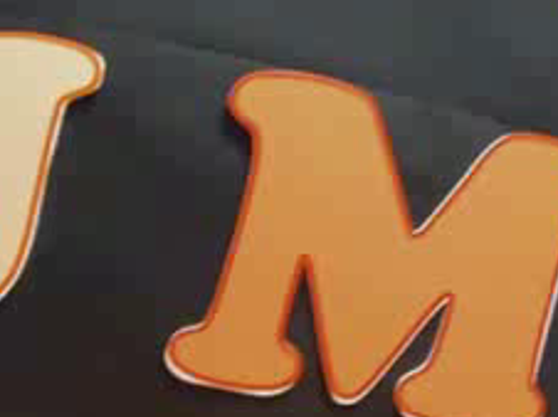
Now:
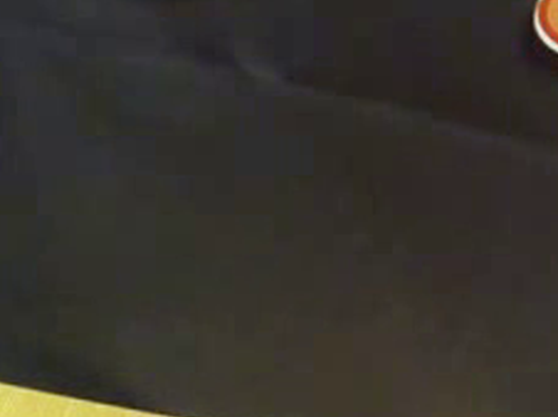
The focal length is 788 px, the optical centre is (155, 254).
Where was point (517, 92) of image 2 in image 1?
[164, 408]
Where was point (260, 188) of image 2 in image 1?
out of view
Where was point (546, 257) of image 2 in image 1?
out of view
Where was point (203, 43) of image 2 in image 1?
out of view
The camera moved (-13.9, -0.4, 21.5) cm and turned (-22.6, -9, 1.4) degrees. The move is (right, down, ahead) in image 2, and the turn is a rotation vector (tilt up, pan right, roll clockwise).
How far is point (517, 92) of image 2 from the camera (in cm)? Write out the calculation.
In image 1: (164, 408)
Lens distortion: too large to triangulate
Depth by eye ≈ 50.3 cm
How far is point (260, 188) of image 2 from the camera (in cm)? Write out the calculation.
In image 1: out of view, so can't triangulate
Depth by eye ≈ 57.4 cm
